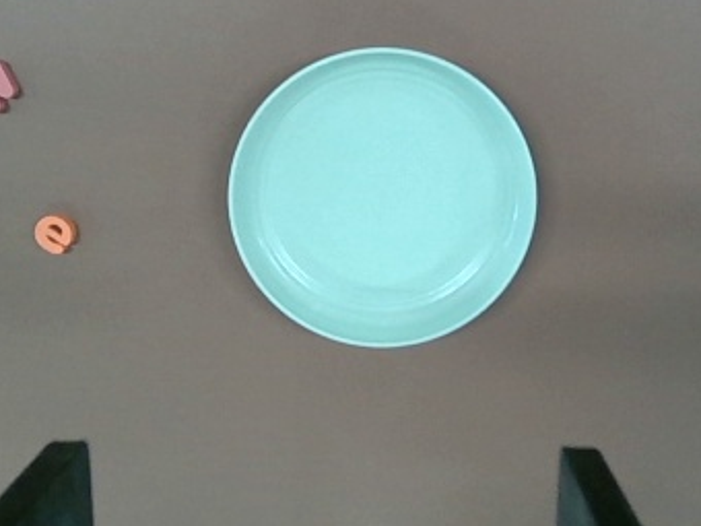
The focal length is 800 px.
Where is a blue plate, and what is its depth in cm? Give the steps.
Location: (382, 182)
Edges: (275, 91), (488, 304)
Size in the image = √((488 − 275)² + (304 − 91)²) = 301 px
True size ≈ 19.8 cm
Depth = focal length × true size / size in the image = 800 × 19.8 / 301 = 52.6 cm
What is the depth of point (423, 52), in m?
0.52
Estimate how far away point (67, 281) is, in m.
0.56
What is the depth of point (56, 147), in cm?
53.7
